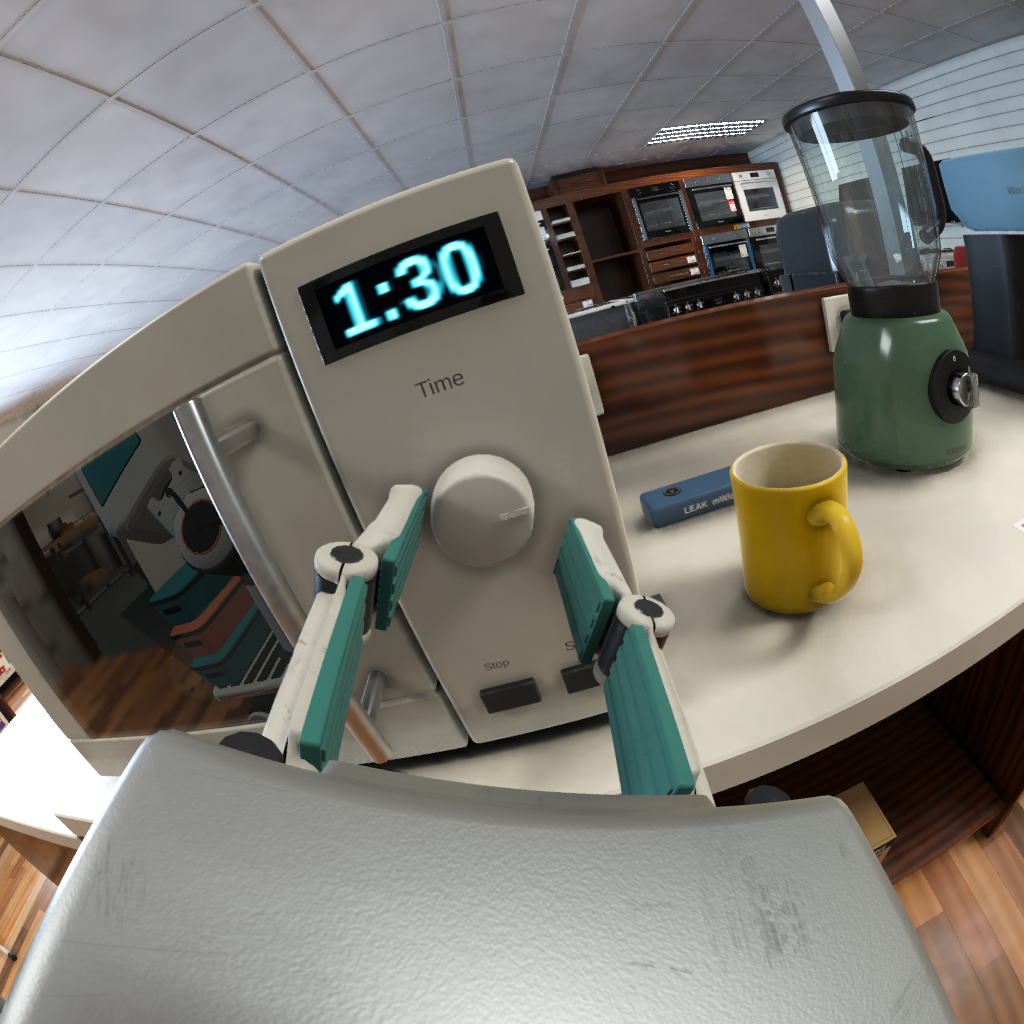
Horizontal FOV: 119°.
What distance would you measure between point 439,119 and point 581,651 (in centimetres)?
332.9

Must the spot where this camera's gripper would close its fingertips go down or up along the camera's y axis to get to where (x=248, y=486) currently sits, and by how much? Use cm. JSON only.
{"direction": "up", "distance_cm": 2.6}

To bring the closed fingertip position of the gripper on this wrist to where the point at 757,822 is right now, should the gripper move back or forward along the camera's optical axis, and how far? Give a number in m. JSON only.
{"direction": "back", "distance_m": 0.123}

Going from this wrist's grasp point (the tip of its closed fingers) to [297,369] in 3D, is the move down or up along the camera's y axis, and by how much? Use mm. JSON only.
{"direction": "up", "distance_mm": 73}

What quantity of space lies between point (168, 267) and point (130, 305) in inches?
27.59

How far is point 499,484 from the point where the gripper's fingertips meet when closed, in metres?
0.026

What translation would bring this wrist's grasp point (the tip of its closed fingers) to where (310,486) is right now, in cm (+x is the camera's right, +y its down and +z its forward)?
(-8.0, -2.5, 3.0)

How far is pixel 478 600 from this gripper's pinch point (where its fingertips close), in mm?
61

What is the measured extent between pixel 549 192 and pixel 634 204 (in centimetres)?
102.2

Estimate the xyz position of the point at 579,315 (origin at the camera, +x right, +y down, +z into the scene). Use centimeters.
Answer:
(42.6, -124.1, 293.8)

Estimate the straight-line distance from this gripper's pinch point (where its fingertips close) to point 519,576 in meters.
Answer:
0.053

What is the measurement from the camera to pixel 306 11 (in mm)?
965

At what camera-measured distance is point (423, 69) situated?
168.1 cm

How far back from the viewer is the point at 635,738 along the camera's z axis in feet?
0.331

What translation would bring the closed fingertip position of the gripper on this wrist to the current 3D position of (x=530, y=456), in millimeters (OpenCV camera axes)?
(14, -37, 28)

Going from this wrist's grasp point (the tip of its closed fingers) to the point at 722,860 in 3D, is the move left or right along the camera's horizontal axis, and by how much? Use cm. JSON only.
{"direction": "right", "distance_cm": 3.1}

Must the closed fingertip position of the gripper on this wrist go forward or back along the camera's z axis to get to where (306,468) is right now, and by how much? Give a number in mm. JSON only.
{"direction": "forward", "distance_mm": 27}

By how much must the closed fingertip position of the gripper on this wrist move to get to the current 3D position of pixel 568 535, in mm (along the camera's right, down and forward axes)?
(28, -6, 10)

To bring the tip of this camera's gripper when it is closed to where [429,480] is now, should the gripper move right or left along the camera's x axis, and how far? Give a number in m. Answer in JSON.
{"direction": "left", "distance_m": 0.027}

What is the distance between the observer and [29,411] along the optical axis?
12.568 feet
